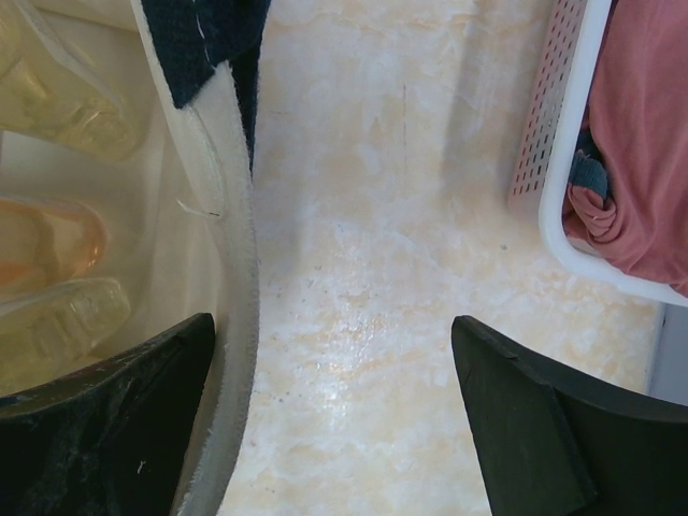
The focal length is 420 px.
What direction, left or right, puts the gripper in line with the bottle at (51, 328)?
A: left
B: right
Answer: A
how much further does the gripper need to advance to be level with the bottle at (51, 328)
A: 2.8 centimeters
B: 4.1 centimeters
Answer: A
